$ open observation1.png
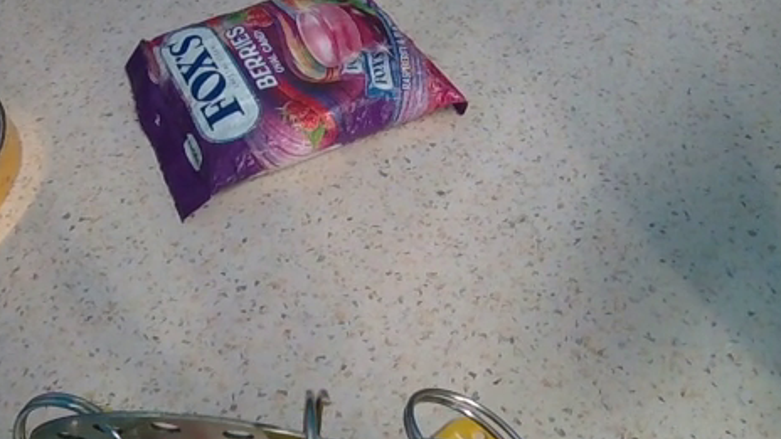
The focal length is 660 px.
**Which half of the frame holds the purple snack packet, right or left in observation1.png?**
left

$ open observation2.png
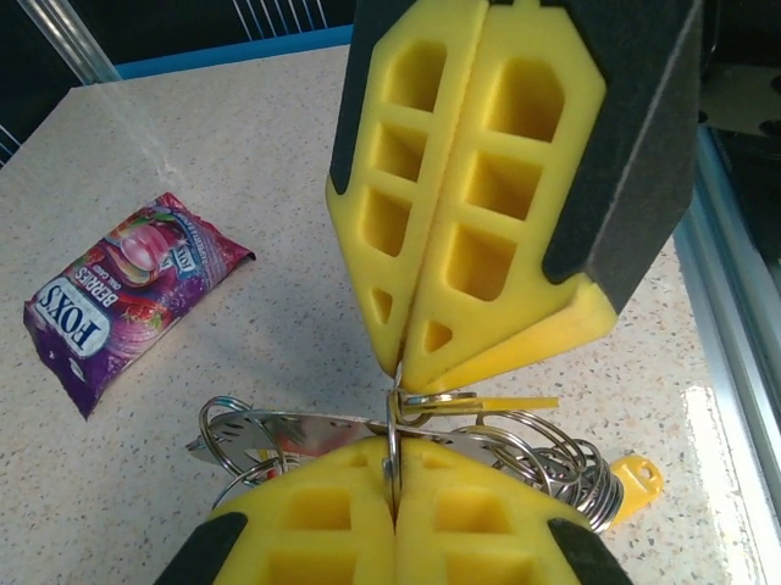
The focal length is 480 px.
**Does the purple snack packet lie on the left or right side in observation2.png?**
left

